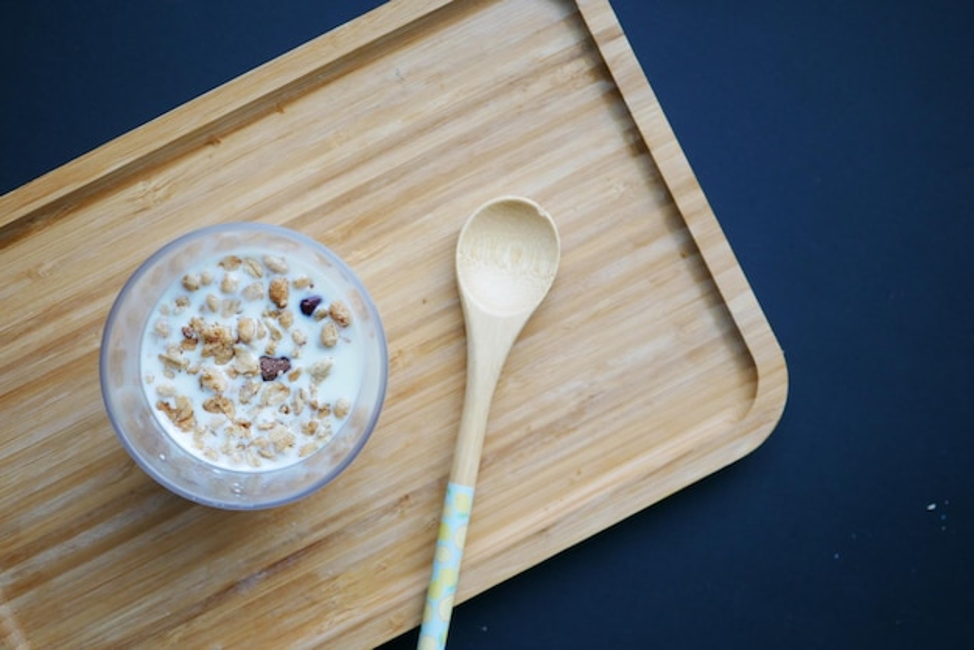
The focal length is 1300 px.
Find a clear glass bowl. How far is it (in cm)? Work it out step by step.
Location: (145, 419)
Edges: (154, 254), (307, 493)
Size in the image = √((307 - 154)² + (493 - 254)²) = 284 px
Actual size ≈ 9.3 cm
Depth = focal length × actual size / size in the image = 1300 × 9.3 / 284 = 42.6 cm
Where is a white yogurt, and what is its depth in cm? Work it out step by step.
Location: (251, 361)
Edges: (142, 338), (360, 384)
Size in the image = √((360 - 142)² + (384 - 338)²) = 223 px
Actual size ≈ 7.2 cm
Depth = focal length × actual size / size in the image = 1300 × 7.2 / 223 = 42.0 cm
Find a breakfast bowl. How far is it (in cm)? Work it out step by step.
Location: (243, 366)
Edges: (147, 471), (343, 263)
Size in the image = √((343 - 147)² + (471 - 263)²) = 286 px
Actual size ≈ 9.3 cm
Depth = focal length × actual size / size in the image = 1300 × 9.3 / 286 = 42.3 cm
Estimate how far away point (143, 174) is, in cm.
44.2
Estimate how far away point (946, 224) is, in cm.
49.2
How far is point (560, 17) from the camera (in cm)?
44.5
